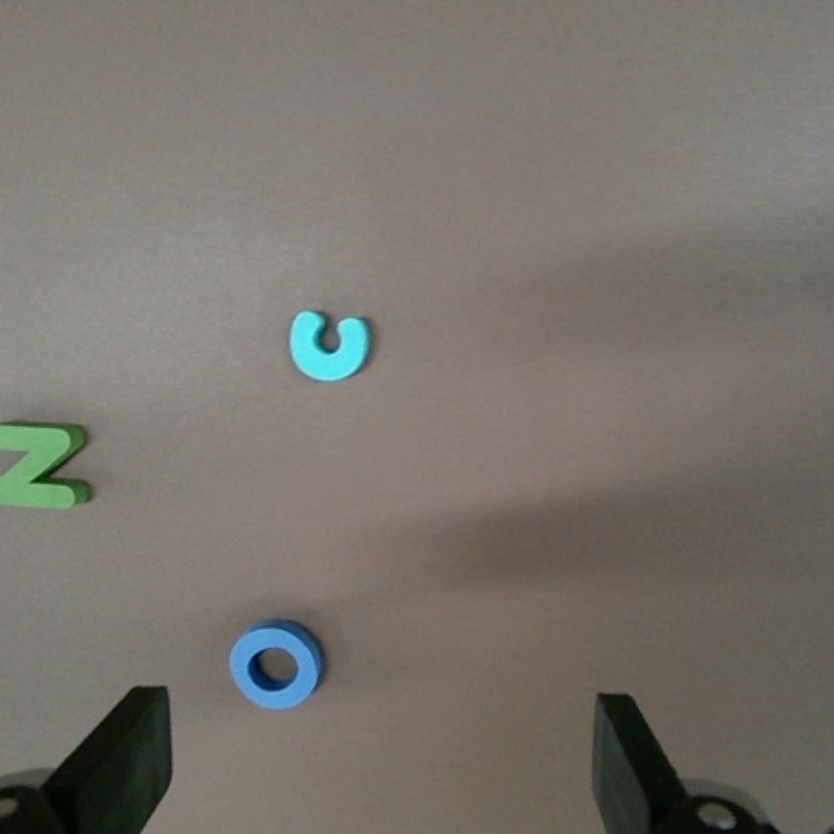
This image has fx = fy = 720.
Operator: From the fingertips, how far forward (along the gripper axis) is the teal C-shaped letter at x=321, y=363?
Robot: About 79 mm, forward only.
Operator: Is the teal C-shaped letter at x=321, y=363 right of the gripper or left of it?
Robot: Pretty sure it's left.
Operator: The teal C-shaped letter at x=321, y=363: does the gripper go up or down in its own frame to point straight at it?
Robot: It's up in the gripper's frame.
